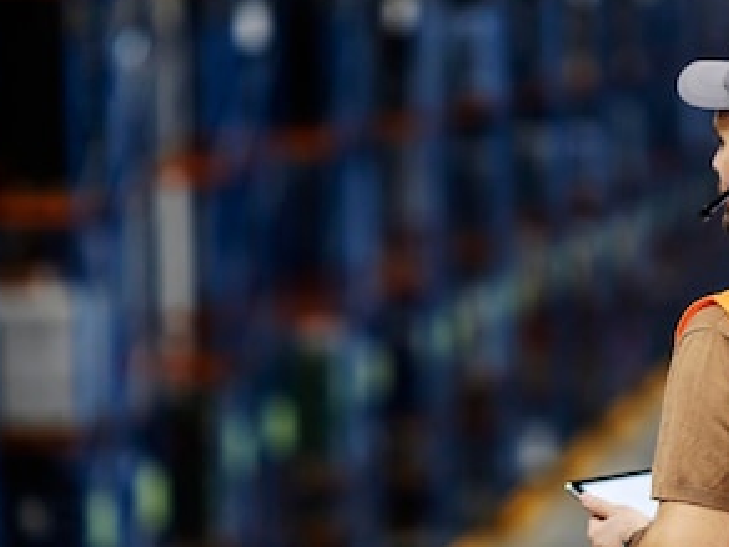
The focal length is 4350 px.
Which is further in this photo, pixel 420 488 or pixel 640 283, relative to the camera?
pixel 640 283

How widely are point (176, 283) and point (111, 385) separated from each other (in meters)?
2.12

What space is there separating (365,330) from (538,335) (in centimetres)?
718

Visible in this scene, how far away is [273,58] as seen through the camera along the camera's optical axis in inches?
848

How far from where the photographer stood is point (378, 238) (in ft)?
77.5

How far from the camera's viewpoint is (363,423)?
22.3 meters

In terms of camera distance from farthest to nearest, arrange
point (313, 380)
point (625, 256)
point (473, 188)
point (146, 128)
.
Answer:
point (625, 256)
point (473, 188)
point (313, 380)
point (146, 128)

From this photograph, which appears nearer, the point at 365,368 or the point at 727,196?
the point at 727,196

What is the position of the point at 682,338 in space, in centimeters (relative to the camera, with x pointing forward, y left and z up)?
(526, -39, -8)

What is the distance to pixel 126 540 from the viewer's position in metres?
17.0

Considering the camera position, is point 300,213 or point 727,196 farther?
point 300,213

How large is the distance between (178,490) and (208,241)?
4.27ft

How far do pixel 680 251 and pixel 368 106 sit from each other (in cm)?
1333

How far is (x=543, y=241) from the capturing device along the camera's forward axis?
94.9ft

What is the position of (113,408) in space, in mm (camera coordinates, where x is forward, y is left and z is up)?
(16752, 966, -519)

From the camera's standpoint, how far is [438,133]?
24.7 m

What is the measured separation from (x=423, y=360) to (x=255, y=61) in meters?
5.61

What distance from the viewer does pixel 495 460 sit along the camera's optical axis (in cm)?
2692

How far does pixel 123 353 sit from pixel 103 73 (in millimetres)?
1077

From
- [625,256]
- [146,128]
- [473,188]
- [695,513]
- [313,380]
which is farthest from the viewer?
[625,256]

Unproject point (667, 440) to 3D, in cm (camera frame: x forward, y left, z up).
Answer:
(519, -36, -20)

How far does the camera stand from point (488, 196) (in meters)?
26.9

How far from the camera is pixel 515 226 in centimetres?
2789
